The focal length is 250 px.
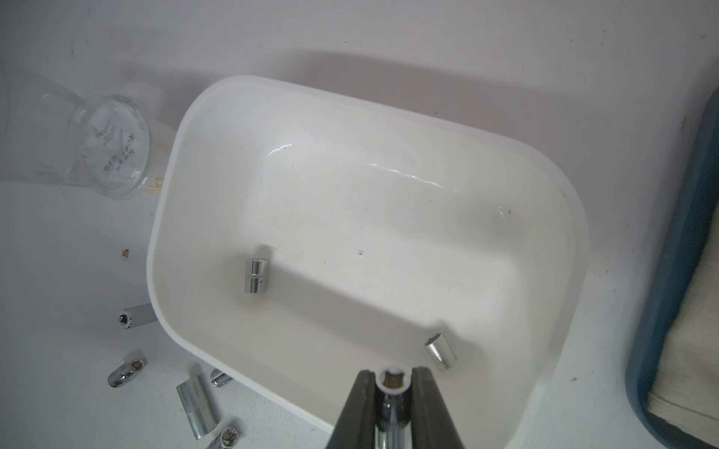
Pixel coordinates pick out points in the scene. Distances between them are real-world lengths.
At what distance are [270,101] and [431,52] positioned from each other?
127mm

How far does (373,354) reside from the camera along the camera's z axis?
194mm

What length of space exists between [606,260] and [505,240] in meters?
0.063

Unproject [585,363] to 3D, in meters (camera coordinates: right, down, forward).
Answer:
(0.143, 0.082, 0.166)

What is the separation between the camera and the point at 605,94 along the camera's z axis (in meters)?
0.168

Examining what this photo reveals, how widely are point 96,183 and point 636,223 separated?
0.381 meters

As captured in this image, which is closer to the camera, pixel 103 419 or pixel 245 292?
pixel 245 292

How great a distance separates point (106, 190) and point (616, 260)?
1.191ft

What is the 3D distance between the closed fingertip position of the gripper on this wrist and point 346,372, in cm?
9.3

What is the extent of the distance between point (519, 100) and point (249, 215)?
229 millimetres

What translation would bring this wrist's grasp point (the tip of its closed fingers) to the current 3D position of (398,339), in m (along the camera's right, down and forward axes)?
(0.017, 0.026, 0.097)

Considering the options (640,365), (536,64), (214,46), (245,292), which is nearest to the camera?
(640,365)

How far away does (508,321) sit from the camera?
0.175 metres

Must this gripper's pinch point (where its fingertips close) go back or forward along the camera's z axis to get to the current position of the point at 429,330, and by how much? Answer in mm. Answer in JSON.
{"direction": "forward", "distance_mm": 91}

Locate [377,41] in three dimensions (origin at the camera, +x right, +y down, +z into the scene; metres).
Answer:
(0.006, -0.144, 0.204)

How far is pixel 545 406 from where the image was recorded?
0.171 metres

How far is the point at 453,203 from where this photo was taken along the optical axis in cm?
18.3

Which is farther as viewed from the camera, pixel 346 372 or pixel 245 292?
pixel 245 292

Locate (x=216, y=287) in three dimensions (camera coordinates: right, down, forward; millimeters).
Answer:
(-123, 42, 201)

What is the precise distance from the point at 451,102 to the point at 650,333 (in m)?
0.189

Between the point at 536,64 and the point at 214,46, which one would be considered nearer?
the point at 536,64

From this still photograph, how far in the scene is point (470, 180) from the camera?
171mm

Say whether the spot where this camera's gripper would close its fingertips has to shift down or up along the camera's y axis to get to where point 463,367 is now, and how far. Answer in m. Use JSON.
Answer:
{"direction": "down", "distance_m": 0.040}

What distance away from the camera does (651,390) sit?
15.0 cm

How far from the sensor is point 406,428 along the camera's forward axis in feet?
0.262

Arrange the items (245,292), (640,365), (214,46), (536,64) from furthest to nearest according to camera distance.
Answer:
(214,46) → (245,292) → (536,64) → (640,365)

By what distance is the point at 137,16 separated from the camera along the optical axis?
10.34 inches
